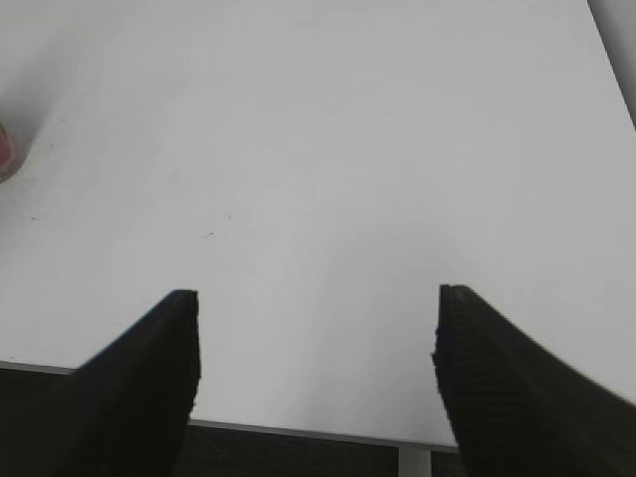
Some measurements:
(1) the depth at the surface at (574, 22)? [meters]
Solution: 0.538 meters
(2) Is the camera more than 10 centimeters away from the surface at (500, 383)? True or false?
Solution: False
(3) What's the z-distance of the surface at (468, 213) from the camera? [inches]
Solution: 15.9 inches
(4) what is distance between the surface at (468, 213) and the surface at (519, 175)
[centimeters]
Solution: 6.3 centimeters
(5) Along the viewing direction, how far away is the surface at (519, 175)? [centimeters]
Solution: 42.4 centimeters
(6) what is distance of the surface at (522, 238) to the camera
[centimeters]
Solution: 39.1 centimeters
